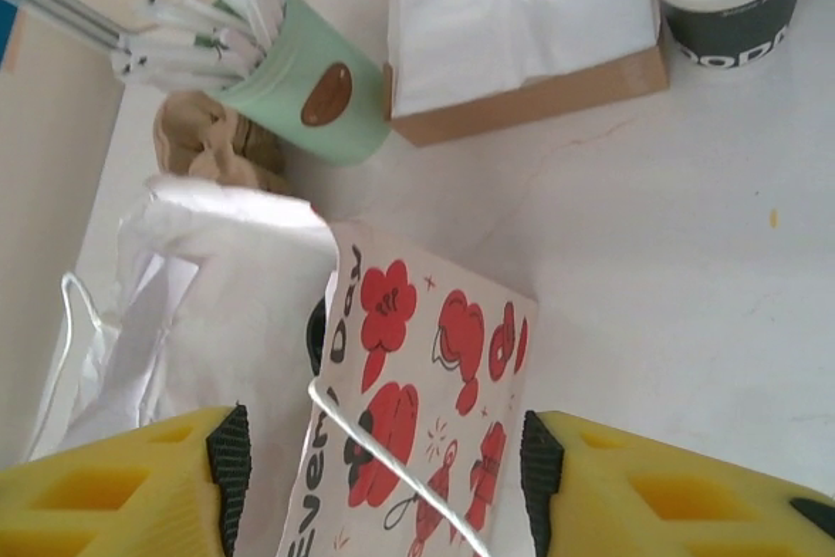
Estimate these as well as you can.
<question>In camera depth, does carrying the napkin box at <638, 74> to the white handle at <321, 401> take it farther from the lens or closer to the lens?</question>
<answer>closer</answer>
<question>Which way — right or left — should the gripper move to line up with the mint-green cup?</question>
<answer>left</answer>
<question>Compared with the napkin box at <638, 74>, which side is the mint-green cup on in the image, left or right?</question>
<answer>left</answer>
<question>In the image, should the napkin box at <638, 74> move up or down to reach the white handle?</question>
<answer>down</answer>
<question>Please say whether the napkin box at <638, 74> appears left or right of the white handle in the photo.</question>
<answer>right</answer>
